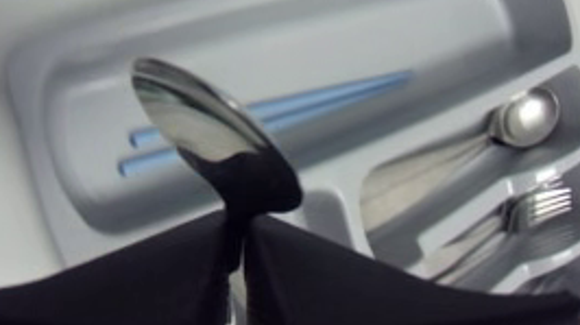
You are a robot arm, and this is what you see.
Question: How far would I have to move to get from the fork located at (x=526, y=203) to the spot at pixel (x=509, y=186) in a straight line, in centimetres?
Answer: approximately 4.6 cm

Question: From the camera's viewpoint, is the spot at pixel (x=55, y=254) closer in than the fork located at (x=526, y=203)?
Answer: yes

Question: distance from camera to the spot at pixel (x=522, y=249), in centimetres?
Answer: approximately 33.3 cm

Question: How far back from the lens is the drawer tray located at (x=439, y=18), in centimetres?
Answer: approximately 31.9 cm

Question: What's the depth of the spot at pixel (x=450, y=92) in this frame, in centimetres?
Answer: approximately 29.7 cm

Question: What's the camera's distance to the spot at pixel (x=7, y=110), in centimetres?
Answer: approximately 19.2 cm

